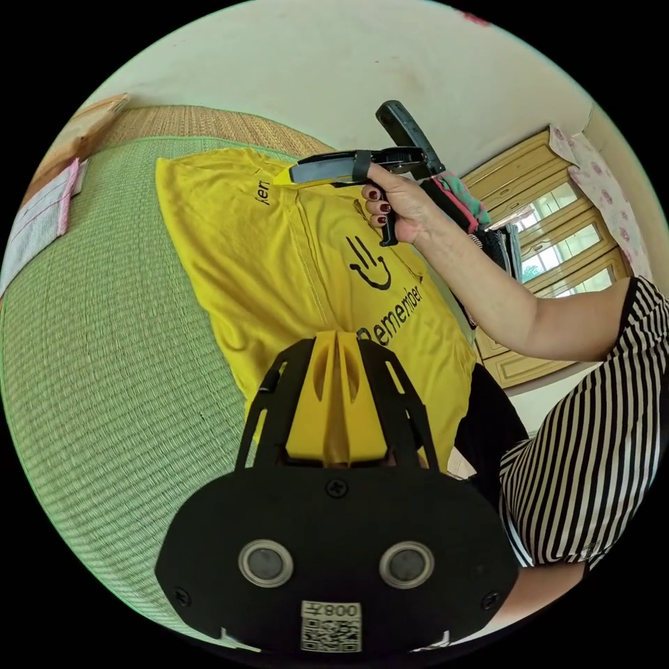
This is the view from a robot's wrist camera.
Operator: How far away from the viewer does pixel x=172, y=266 sit?
Robot: 0.126 m
Operator: Point to any yellow short sleeve.
Robot: x=279, y=258
Operator: What's the distance to pixel x=464, y=448 from the camera position?
Robot: 0.409 m
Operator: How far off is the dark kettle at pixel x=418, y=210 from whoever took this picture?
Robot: I don't see the dark kettle anywhere in the frame.
